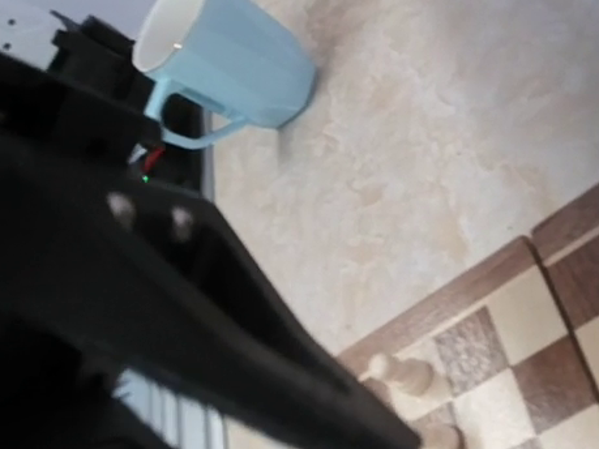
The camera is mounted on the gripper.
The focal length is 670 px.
The 3D distance between point x=513, y=22 and point x=354, y=54 comes to 129mm.
Seen from the camera, point x=483, y=409 lies at a depth of 259mm.
Along the camera's viewing axis, point x=529, y=86 is 335mm out.
Measured in 3D, the distance from point x=483, y=409 to point x=407, y=265 is 107mm.
The 3D distance between point x=538, y=304 and point x=529, y=86 comes to 132mm.
